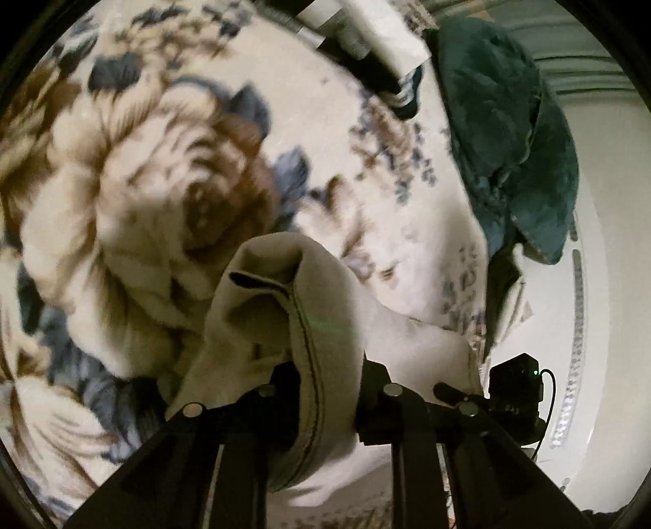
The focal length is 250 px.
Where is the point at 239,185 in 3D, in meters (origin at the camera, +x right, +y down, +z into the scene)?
(-0.054, -0.055, 0.142)

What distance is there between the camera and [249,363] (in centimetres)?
11.8

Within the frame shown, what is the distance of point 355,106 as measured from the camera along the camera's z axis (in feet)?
0.719

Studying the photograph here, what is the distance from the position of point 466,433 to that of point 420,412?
0.69 inches

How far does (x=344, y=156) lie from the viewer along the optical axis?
20.6cm

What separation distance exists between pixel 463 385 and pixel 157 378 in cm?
31.4

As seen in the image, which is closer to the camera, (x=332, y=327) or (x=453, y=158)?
(x=332, y=327)

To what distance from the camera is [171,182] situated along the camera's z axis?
0.366ft

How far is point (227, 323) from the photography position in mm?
113

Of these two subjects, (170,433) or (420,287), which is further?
(420,287)

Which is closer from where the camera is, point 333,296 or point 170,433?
point 170,433

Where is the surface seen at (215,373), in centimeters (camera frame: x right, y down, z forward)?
(-5.9, 5.2, 11.4)

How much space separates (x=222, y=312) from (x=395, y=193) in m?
0.219

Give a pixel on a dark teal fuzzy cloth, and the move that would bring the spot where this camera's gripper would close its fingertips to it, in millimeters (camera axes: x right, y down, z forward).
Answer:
(505,134), offset (380, -331, 234)

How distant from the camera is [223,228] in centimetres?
13.6

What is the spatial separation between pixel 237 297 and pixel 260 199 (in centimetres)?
7.5

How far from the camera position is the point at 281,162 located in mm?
164

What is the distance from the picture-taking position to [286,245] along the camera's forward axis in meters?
0.101
